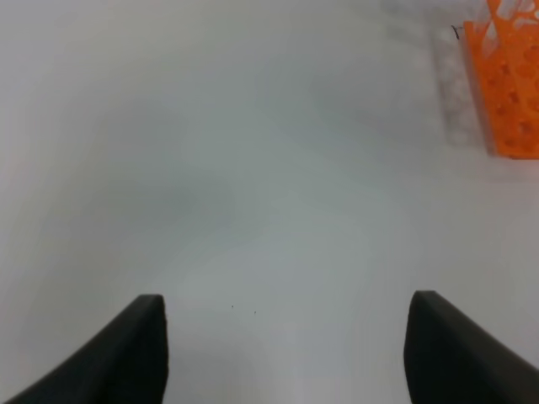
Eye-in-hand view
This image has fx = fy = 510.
sideways offset of the rack at pixel (505, 93) from fingertips: 0.20 metres to the right
tool tip to the rack at pixel (505, 93) along axis: 0.36 metres
